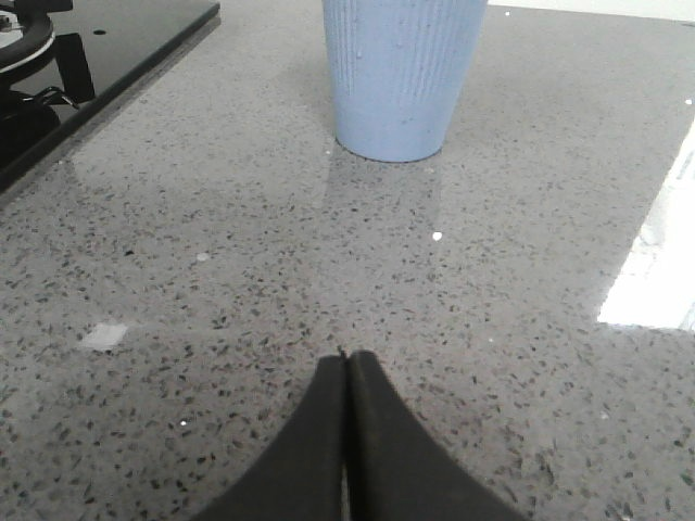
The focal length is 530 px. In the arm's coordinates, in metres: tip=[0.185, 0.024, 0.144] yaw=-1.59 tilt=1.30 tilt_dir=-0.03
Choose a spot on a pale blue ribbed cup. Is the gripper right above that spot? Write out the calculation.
Pale blue ribbed cup: pixel (401, 71)
Where the gripper would land: (352, 464)
Offset right in the picture: about 0.022 m
Offset up in the picture: about 0.147 m
Picture right, in the arm's axes = (cos(yaw), sin(yaw)) = (cos(-1.59), sin(-1.59)) = (-0.019, -1.000)
Picture up, in the arm's axes = (-sin(yaw), cos(yaw)) = (1.000, -0.019)
Move = offset right * picture right + offset up * picture up = 0.022 * (-0.019, -1.000) + 0.147 * (1.000, -0.019) = (0.147, -0.025) m
New position = tip + move = (0.185, 0.024) + (0.147, -0.025) = (0.332, -0.001) m
Distance to move = sqrt(0.147^2 + (-0.025)^2) = 0.149 m
Lined up (within 0.02 m)? 0.149 >= 0.02, so no
